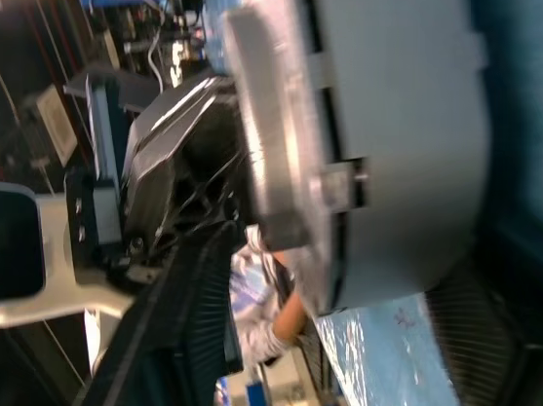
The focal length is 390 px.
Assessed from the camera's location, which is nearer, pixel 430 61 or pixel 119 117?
pixel 430 61

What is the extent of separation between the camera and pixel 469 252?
7.5 centimetres

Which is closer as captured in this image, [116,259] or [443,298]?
[443,298]

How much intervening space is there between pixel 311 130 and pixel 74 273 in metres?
0.106

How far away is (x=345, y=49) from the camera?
0.201ft

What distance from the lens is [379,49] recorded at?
60mm

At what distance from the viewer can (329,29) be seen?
0.201 feet

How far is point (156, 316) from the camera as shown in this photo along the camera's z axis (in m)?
0.067

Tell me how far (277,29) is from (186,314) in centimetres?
5.3

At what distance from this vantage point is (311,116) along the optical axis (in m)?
0.064

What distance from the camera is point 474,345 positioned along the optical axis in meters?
0.070

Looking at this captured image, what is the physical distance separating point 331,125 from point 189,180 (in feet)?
0.182

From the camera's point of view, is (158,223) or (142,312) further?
(158,223)

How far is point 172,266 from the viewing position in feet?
0.254

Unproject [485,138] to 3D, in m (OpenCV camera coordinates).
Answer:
(0.036, -0.011, 0.063)

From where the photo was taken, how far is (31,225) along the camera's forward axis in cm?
12.8

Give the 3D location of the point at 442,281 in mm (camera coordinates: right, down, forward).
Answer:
(35, 16, 79)

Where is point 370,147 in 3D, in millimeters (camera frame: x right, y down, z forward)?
(16, -9, 62)

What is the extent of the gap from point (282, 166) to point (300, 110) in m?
0.012

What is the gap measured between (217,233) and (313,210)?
0.093 feet

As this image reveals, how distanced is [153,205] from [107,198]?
0.059ft
